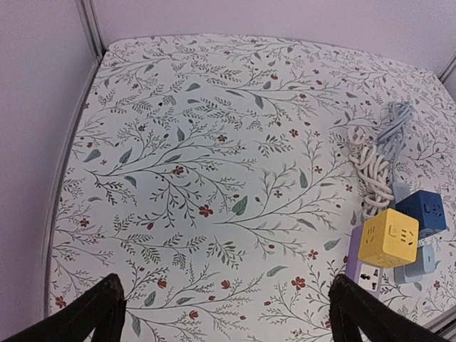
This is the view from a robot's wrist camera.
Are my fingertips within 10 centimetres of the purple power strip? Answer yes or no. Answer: No
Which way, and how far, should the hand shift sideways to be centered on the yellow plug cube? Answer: Right: 19.1 centimetres
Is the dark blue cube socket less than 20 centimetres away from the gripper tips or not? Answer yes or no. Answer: No
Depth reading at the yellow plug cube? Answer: 23.3 centimetres
